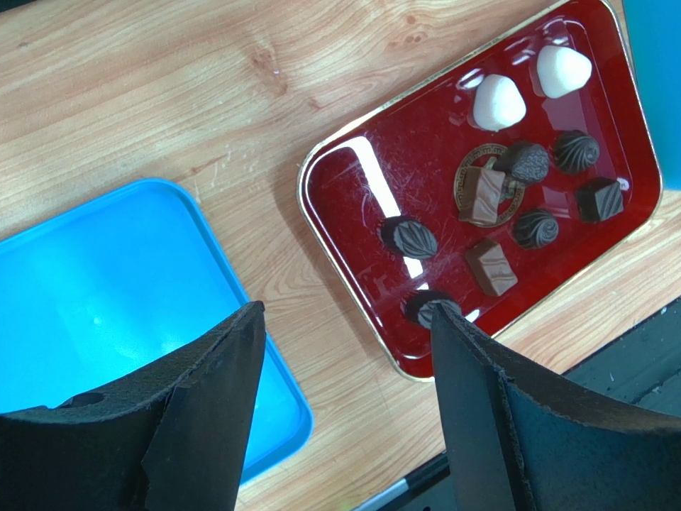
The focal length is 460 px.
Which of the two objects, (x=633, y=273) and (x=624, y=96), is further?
(x=633, y=273)

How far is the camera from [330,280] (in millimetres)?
286

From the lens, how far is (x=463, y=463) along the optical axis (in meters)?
0.105

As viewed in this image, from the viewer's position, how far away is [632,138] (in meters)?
0.321

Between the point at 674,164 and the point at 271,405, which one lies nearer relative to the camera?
the point at 271,405

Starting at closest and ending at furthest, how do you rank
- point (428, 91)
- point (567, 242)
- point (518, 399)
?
point (518, 399) < point (428, 91) < point (567, 242)

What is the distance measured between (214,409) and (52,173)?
19.6 centimetres

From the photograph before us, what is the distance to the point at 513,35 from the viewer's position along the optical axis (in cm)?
28.1

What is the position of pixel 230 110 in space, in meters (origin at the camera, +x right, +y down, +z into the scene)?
(-0.059, -0.079, 0.252)

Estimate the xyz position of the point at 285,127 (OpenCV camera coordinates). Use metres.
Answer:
(-0.031, -0.072, 0.262)

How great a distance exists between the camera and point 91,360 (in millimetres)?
250

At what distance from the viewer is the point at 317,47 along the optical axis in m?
0.259

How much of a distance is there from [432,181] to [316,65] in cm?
9.9

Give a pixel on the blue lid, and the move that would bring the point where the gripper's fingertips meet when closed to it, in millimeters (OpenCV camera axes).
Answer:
[49,297], offset (-153, 1, 90)

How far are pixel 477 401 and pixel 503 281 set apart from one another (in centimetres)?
22.3

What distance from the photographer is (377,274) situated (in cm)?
29.1

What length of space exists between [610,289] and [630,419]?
341mm

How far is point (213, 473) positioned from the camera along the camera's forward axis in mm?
93
